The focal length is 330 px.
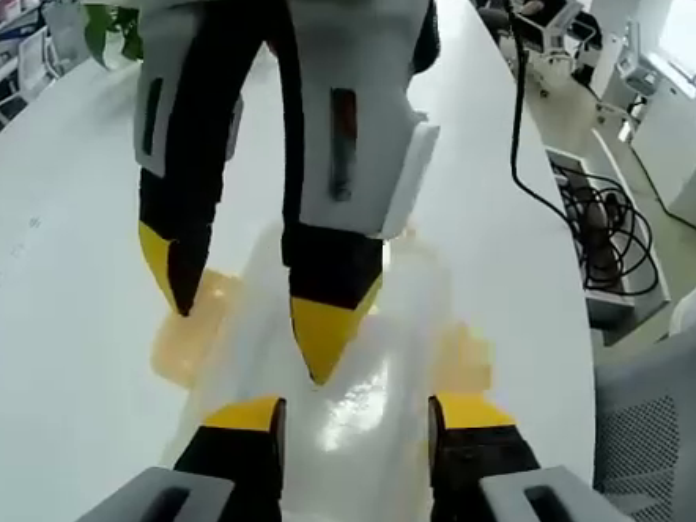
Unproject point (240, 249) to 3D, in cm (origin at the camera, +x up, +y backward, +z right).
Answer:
(0.9, -26.6, -8.9)

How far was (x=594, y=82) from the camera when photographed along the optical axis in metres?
2.322

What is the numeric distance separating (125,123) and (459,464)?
21.81 inches

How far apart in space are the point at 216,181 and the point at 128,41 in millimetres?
516

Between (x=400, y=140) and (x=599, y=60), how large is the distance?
380.4 centimetres

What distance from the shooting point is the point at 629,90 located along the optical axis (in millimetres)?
1898

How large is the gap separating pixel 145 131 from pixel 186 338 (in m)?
0.168

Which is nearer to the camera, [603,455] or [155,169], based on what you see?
[155,169]

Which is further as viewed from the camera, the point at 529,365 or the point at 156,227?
the point at 529,365

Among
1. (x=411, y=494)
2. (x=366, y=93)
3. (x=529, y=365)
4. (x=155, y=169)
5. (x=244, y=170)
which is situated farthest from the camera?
(x=244, y=170)

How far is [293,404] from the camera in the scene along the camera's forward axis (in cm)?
19.8

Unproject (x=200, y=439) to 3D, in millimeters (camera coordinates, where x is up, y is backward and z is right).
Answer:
(-52, -79, -43)

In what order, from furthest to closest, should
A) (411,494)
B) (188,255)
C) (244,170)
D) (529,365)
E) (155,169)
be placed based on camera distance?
(244,170) → (529,365) → (411,494) → (188,255) → (155,169)

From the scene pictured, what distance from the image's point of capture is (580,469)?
0.526ft

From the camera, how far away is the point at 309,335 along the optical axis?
10.3 cm

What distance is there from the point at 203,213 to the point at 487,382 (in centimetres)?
20.2

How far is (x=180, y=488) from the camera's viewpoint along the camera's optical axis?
0.055 metres

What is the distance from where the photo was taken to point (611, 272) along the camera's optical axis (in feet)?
1.187

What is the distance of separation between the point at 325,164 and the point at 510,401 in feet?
0.683

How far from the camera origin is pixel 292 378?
0.685ft

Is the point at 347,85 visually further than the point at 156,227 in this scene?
No

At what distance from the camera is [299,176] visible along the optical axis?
80 millimetres

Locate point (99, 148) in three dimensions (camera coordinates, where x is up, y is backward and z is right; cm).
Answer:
(15.2, -35.8, -35.8)
